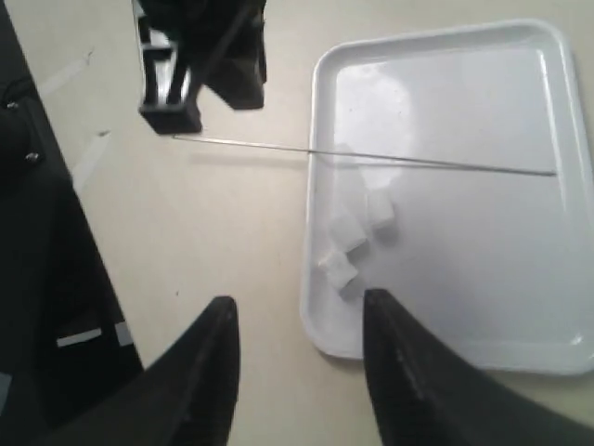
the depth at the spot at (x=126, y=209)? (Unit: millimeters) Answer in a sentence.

It's roughly 411 mm from the lens.

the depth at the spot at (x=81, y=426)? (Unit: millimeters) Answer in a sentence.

It's roughly 66 mm from the lens.

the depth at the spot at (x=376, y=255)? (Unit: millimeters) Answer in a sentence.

It's roughly 335 mm from the lens.

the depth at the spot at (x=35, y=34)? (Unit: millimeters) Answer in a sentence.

It's roughly 529 mm from the lens.

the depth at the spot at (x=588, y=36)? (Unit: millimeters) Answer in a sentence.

It's roughly 350 mm from the lens.

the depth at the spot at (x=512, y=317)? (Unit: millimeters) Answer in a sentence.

It's roughly 297 mm from the lens.

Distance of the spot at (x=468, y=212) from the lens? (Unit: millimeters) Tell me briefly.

Approximately 327 mm.

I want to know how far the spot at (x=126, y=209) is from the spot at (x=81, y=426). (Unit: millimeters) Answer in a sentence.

It's about 367 mm.

